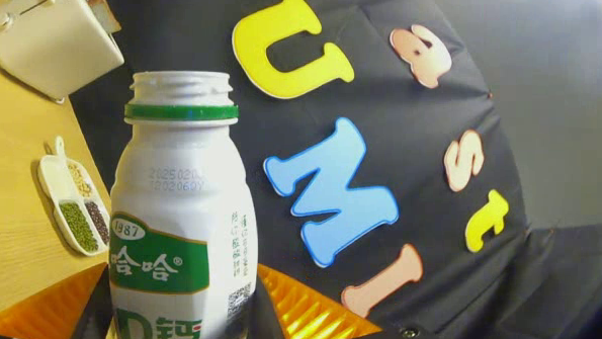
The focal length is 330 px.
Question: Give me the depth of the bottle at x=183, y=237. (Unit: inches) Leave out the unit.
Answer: 3.9

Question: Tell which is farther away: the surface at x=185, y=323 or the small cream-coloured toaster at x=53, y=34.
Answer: small cream-coloured toaster at x=53, y=34

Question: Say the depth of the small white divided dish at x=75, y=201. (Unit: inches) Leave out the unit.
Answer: 14.9

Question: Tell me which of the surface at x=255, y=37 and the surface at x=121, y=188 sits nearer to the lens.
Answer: surface at x=121, y=188

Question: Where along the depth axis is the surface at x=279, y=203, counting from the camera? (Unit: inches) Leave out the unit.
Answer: 33.3

